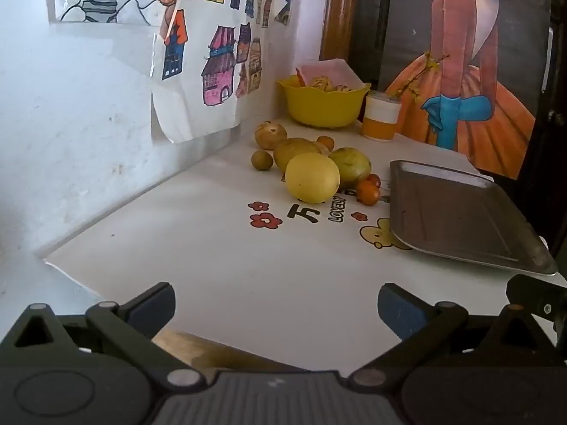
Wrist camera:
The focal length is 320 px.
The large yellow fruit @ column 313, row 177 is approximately 2 in in width.
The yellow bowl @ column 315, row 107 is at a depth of 26 in.
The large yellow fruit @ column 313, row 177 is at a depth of 13 in.
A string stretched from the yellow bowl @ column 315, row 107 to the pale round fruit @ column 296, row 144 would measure 12 in.
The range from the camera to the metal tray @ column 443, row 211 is 15 in.
